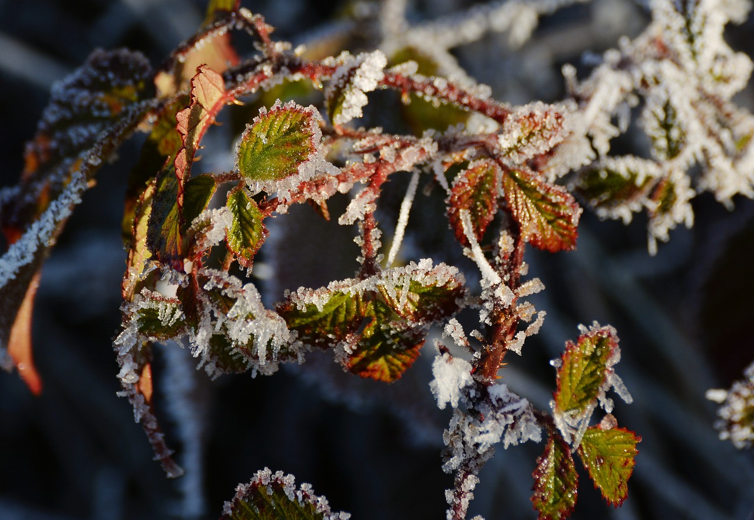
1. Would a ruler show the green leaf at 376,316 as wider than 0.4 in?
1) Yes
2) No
1)
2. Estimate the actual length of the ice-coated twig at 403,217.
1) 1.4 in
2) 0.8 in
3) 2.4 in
2)
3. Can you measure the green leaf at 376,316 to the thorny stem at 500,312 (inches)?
1.0 in
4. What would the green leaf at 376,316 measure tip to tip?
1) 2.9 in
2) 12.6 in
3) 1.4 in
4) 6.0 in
3)
